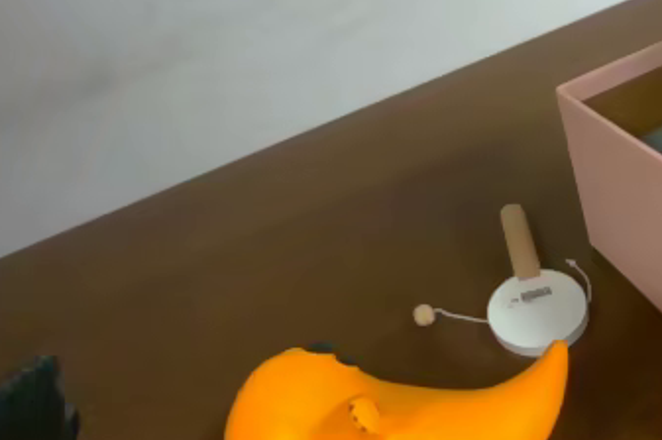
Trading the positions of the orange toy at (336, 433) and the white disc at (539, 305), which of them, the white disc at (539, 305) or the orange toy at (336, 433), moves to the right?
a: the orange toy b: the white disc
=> a
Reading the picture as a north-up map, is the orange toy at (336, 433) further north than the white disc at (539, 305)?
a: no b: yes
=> a
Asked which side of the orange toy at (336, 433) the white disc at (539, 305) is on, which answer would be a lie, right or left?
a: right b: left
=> b
